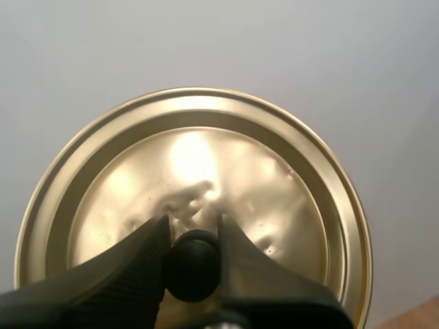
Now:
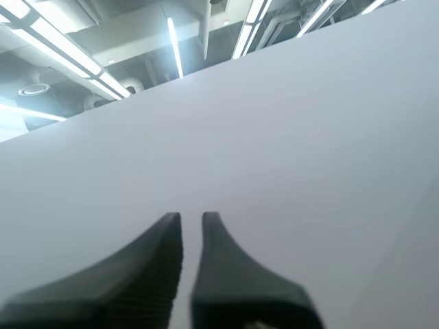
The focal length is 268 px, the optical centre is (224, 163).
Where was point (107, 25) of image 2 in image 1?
out of view
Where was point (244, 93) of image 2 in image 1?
out of view
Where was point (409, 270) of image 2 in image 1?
[395, 202]
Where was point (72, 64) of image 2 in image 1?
out of view
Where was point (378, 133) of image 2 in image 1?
[379, 42]
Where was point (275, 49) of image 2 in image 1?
out of view
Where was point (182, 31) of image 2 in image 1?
out of view
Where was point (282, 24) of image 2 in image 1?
out of view
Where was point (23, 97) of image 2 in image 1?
out of view
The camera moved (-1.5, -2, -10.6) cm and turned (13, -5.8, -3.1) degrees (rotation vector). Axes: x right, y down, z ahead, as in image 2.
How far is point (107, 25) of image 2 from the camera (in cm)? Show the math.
Match in image 1: out of view, so can't triangulate
Estimated depth ≈ 319.9 cm
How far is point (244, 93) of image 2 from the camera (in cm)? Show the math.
Match in image 1: out of view, so can't triangulate
Estimated depth ≈ 47.5 cm
